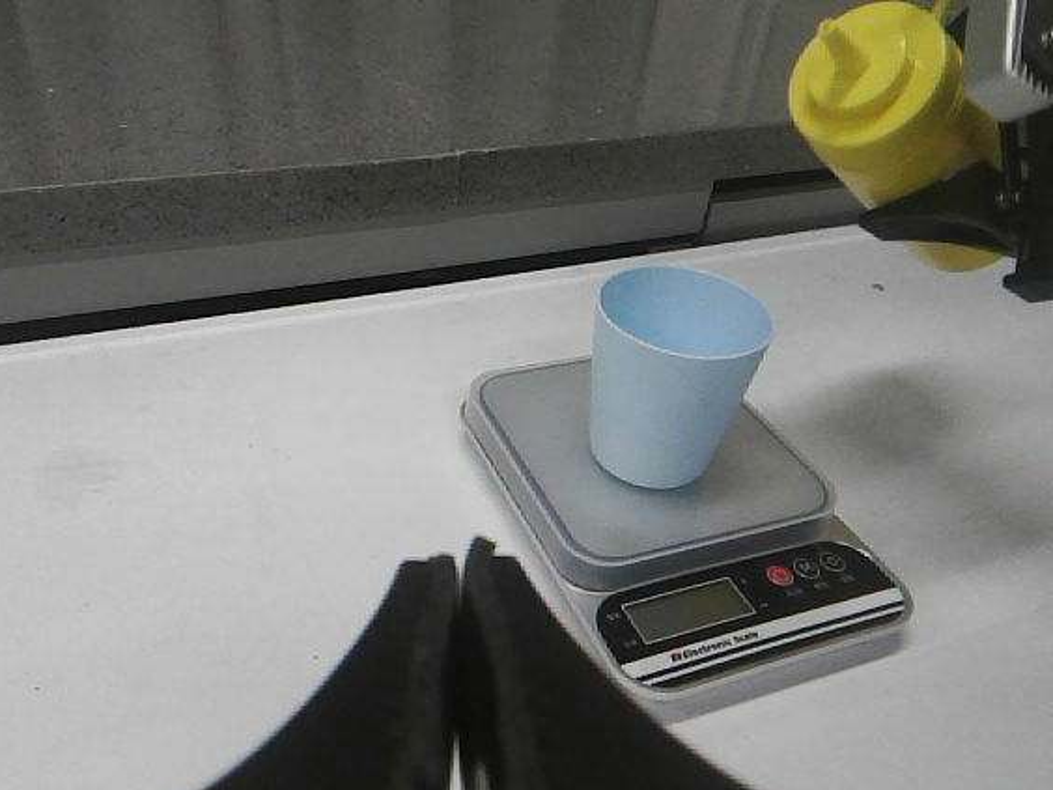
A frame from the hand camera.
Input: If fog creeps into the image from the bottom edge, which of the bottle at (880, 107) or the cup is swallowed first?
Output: the cup
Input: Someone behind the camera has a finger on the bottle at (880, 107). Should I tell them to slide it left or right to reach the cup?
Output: left
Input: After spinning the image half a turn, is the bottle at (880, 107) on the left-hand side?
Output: yes
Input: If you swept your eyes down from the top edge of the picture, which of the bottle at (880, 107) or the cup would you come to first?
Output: the bottle
